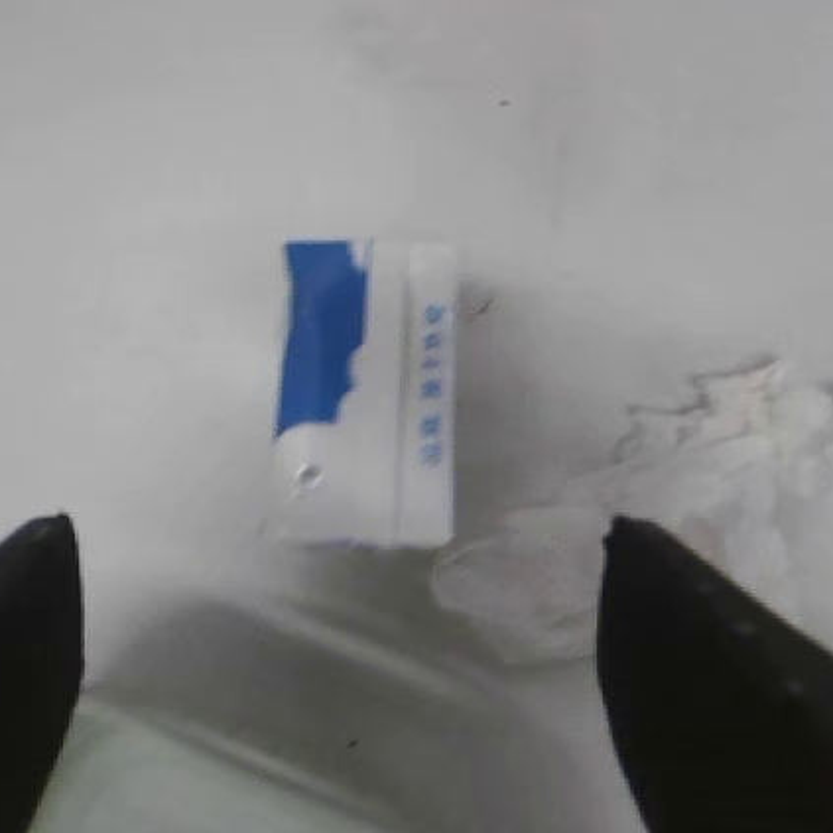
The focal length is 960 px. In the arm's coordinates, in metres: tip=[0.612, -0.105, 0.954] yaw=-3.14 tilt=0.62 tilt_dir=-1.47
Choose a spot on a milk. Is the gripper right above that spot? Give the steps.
Milk: pixel (365, 400)
Where the gripper would land: (368, 592)
Offset right in the picture ≈ 0.002 m
Offset up in the picture ≈ 0.036 m
Picture right, in the arm's axes = (cos(yaw), sin(yaw)) = (cos(-3.14), sin(-3.14)) = (-1.000, -0.002)
Picture up, in the arm's axes = (-sin(yaw), cos(yaw)) = (0.002, -1.000)
Move = offset right × picture right + offset up × picture up = 0.002 × (-1.000, -0.002) + 0.036 × (0.002, -1.000) = (-0.002, -0.036) m
New position = tip + move = (0.612, -0.105) + (-0.002, -0.036) = (0.610, -0.141) m
Distance to move = √((-0.002)² + (-0.036)²) = 0.036 m
Lined up (within 0.02 m)? 0.036 ≥ 0.02, so no
